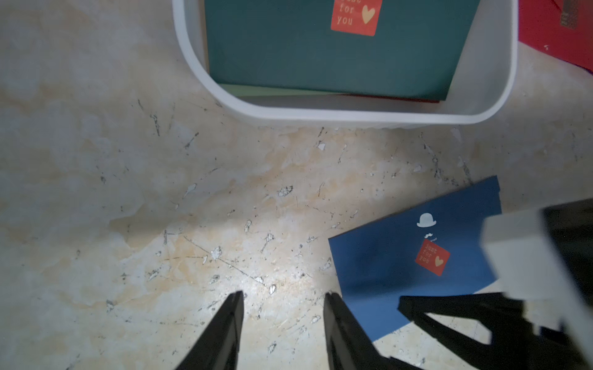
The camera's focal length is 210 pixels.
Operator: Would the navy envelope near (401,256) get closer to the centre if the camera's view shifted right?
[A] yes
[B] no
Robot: A
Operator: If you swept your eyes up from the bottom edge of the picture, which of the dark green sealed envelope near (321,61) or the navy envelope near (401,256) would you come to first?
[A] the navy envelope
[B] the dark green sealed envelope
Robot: A
